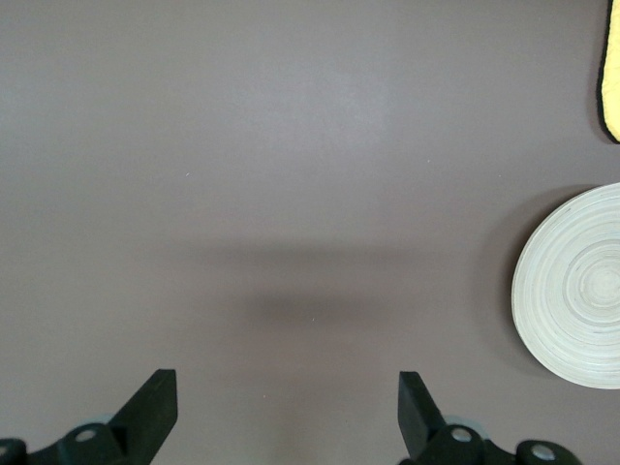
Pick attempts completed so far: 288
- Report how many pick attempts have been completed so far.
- 288 pick attempts have been completed so far.
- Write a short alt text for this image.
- Black gripper fingers above a grey surface with a round white object and a partly visible yellow item.
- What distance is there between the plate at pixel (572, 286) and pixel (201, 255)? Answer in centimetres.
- 53.6 cm.
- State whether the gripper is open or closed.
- The gripper is open.
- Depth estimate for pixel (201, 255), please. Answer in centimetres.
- 54.9 cm.
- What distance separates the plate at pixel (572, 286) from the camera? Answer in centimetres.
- 53.4 cm.
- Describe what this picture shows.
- A wrist-camera view looks down on a plain grey surface, with two black gripper fingers at the bottom, a round white ridged object at the right, and part of a yellow item with a black edge in the upper right corner.
